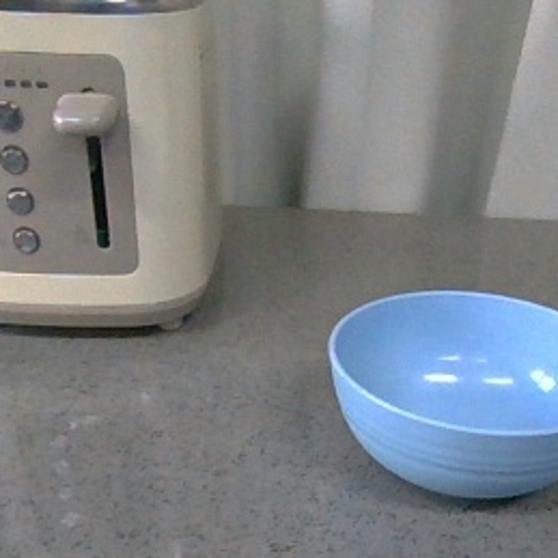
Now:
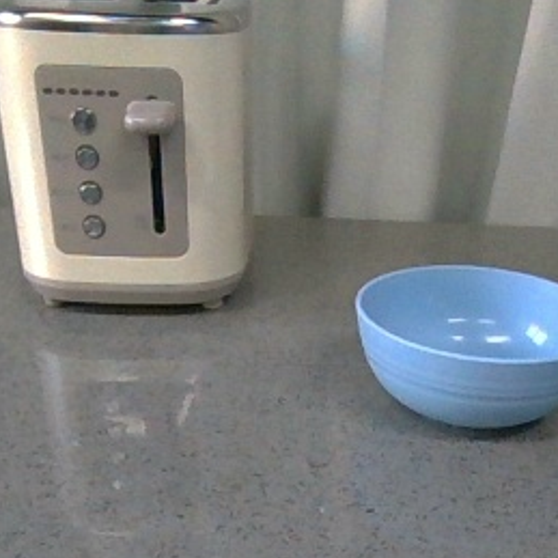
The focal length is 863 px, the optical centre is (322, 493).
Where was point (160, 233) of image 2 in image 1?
[104, 248]
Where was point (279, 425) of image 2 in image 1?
[237, 490]
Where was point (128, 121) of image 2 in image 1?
[58, 120]
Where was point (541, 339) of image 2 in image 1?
[549, 385]
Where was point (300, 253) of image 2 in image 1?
[275, 253]
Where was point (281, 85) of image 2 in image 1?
[255, 58]
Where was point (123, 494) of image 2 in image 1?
out of view
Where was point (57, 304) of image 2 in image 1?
out of view
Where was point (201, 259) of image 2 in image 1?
[153, 276]
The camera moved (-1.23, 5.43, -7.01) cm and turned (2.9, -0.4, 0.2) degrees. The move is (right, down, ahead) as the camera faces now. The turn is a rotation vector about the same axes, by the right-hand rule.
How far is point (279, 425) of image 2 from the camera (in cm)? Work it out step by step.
In image 1: (237, 490)
Lens distortion: small
With the camera's turn undone = (237, 490) rotated by (-2.9, 0.4, -0.2) degrees = (243, 534)
Shift in y = 534 - 425 = 109 px
Pixels from centre = 534 - 493 = 41 px
Depth = (focal length × move down - pixels from centre × move ahead) / shift = (863 × 5.43 - 41 × (-7.01)) / 109 = (4686.09 - (-287.41)) / 109 = 4973.5 / 109 = 45.6 cm
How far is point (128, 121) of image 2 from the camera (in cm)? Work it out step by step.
In image 1: (58, 120)
Lens distortion: small
With the camera's turn undone = (58, 120) rotated by (-2.9, 0.4, -0.2) degrees = (69, 172)
Shift in x = 69 - 128 = -59 px
Pixels from centre = 69 - 322 = -253 px
Depth = (focal length × move right - pixels from centre × move ahead) / shift = (863 × (-1.23) - (-253) × (-7.01)) / (-59) = (-1061.49 - 1773.53) / (-59) = -2835.02 / (-59) = 48.1 cm
